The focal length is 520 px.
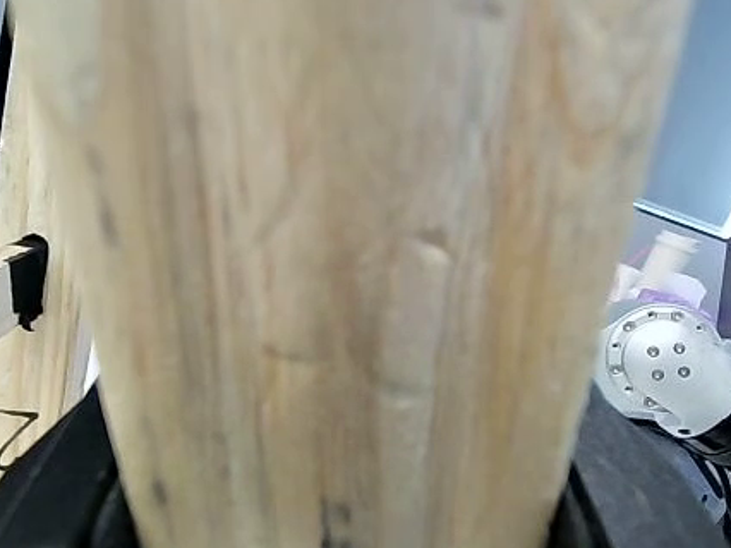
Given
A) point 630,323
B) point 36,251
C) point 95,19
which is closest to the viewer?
point 95,19

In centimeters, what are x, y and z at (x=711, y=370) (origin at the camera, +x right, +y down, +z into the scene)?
(17.6, 4.9, 26.9)

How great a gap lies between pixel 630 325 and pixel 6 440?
294mm

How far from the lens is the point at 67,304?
192mm

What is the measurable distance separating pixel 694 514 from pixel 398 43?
0.185ft

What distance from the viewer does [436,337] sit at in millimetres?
49

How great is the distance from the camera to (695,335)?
273mm

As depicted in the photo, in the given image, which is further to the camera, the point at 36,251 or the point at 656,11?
the point at 36,251

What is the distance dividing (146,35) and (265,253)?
0.062ft

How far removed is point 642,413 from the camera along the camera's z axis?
0.945 feet

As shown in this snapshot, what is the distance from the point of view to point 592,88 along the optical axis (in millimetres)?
43

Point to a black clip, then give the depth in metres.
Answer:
[28, 282], 0.181 metres

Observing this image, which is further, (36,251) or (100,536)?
(36,251)

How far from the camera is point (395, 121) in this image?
0.042m

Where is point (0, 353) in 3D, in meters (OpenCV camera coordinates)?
(-0.137, 0.030, 0.195)

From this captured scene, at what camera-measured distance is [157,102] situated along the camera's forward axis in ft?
0.135

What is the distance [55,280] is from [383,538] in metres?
0.178

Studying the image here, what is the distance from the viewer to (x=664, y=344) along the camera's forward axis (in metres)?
0.271
